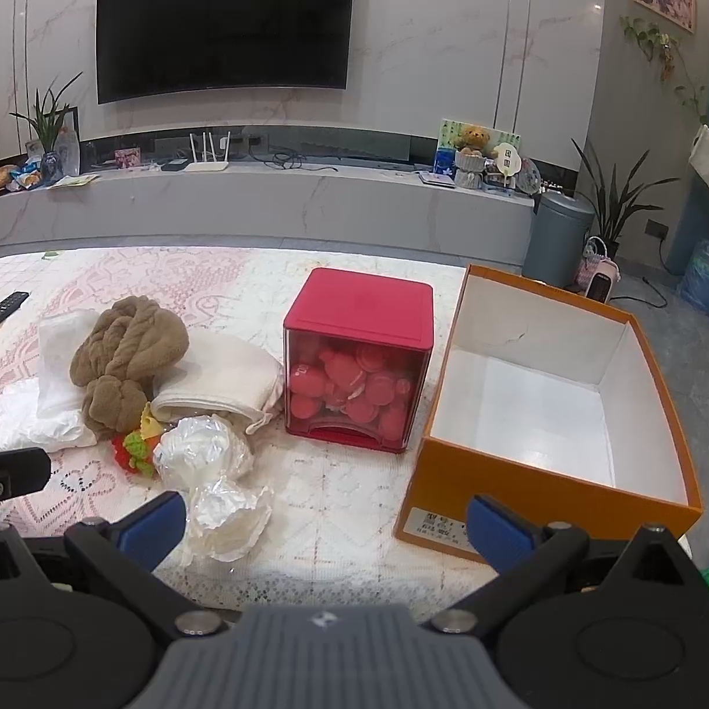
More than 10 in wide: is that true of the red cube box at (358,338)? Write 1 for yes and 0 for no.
0
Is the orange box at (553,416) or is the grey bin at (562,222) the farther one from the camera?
grey bin
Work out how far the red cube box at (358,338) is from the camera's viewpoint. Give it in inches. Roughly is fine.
13
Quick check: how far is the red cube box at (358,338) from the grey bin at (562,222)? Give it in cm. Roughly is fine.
156
